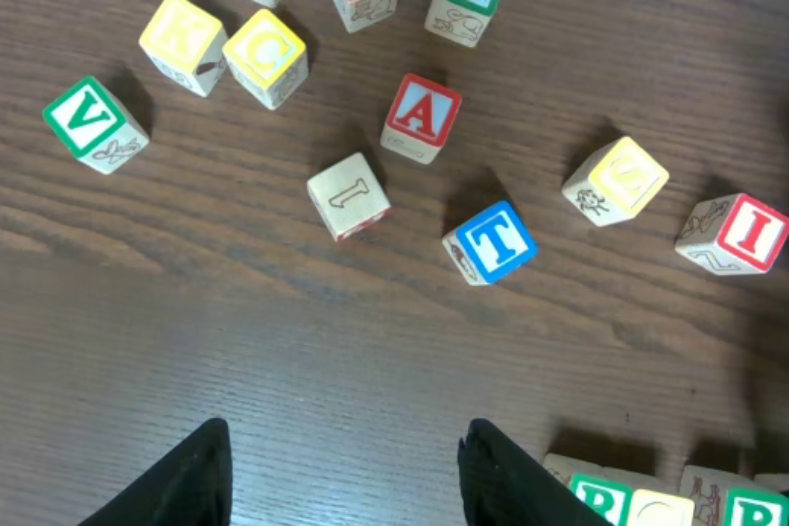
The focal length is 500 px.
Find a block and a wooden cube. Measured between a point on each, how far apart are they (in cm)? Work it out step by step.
Block: at (87, 116), depth ~ 23.0 cm
Wooden cube: at (347, 195), depth ~ 23.0 cm
Offset in the image plane ~ 12.7 cm
Depth offset = 23.0 - 23.0 = 0.0 cm
Straight-line distance = sqrt(offset in the image plane**2 + depth offset**2) = sqrt(12.7**2 + 0.0**2) = 12.7 cm
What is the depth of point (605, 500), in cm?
22.7
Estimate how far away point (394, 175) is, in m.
0.263
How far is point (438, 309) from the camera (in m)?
0.260
